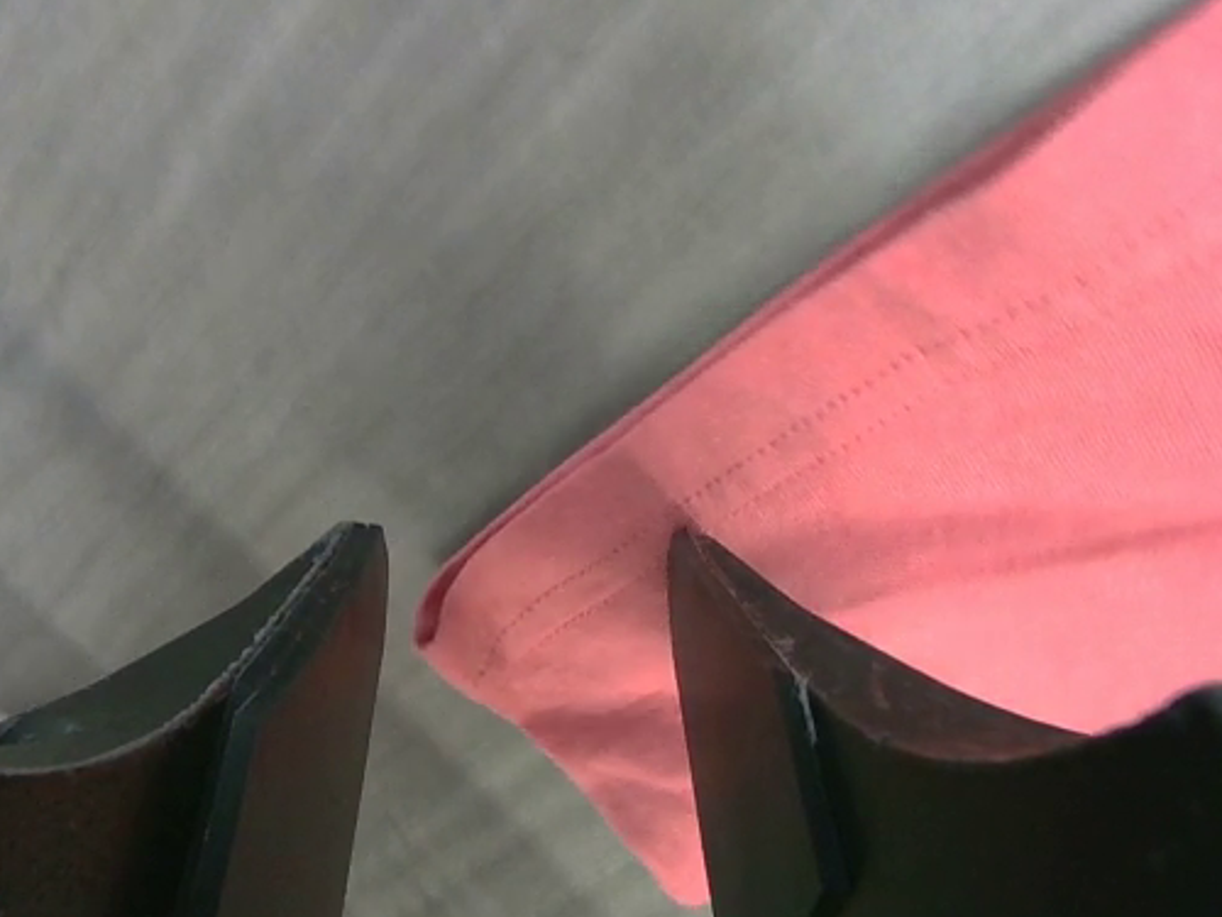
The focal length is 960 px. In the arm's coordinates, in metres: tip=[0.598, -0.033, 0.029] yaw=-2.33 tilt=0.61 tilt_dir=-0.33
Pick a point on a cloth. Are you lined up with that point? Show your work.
Cloth: pixel (1020, 438)
Spot straight below the gripper: (538, 529)
Gap right in the picture ~ 0.069 m
Gap up in the picture ~ 0.022 m
Picture right, in the arm's axes = (cos(yaw), sin(yaw)) = (cos(-2.33), sin(-2.33)) = (-0.688, -0.725)
Picture up, in the arm's axes = (-sin(yaw), cos(yaw)) = (0.725, -0.688)
Move = gap right * picture right + gap up * picture up = 0.069 * (-0.688, -0.725) + 0.022 * (0.725, -0.688) = (-0.032, -0.065) m
Goal = tip + move = (0.598, -0.033) + (-0.032, -0.065) = (0.566, -0.098) m
Distance to move = sqrt((-0.032)**2 + (-0.065)**2) = 0.072 m
Lined up (within 0.02 m)? 0.072 >= 0.02, so no
